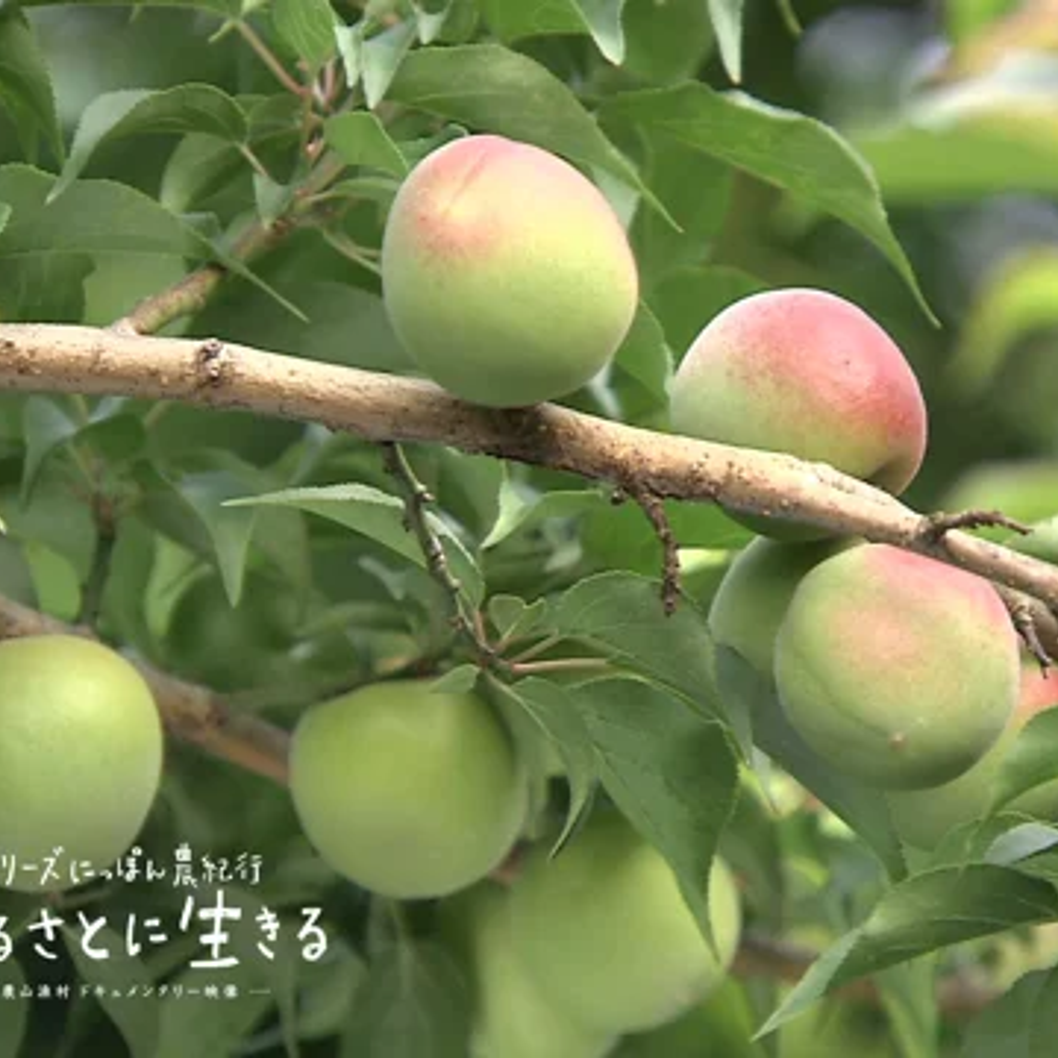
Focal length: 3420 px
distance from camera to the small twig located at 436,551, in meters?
Looks like 0.527 meters.
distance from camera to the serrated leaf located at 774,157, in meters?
Looks like 0.566 meters.
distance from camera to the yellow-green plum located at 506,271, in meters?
Looks like 0.501 meters.
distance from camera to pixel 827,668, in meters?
Looks like 0.517 meters.
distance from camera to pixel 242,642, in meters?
Looks like 0.632 meters.
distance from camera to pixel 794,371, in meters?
Looks like 0.530 meters.
